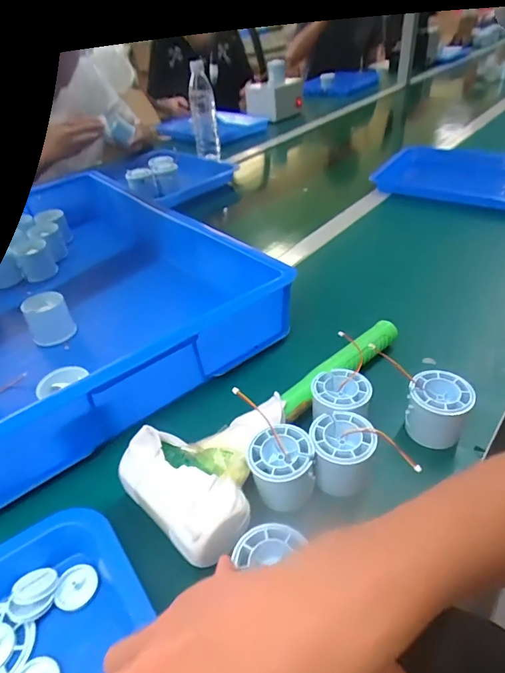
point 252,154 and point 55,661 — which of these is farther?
point 252,154

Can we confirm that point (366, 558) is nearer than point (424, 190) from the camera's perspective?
Yes

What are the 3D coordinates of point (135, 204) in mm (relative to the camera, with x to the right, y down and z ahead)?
(-201, -227, 747)

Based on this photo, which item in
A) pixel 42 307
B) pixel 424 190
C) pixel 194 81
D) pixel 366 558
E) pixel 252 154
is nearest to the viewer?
pixel 366 558

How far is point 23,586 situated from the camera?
12.52 inches

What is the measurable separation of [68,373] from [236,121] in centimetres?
146.8

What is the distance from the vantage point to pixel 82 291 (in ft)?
2.433

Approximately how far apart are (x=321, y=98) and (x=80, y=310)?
1.967 metres

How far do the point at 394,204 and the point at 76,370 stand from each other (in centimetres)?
71.4

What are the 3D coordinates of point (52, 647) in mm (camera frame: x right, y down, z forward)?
(-138, 214, 300)

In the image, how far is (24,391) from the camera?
511 mm

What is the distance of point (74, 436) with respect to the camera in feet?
1.362

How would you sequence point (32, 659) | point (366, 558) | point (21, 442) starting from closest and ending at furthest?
point (366, 558), point (32, 659), point (21, 442)

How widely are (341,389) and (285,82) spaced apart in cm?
144.5

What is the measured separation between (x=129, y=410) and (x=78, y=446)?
0.058m

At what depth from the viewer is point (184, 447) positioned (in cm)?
37.4

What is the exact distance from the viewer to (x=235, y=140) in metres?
1.733

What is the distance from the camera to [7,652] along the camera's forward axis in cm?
29.8

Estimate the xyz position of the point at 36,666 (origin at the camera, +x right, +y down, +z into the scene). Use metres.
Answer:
(-0.143, 0.218, 0.287)

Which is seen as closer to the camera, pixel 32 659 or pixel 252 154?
pixel 32 659

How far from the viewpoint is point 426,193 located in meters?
0.855

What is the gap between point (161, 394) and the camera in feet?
1.519

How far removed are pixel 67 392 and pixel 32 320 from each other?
231 millimetres
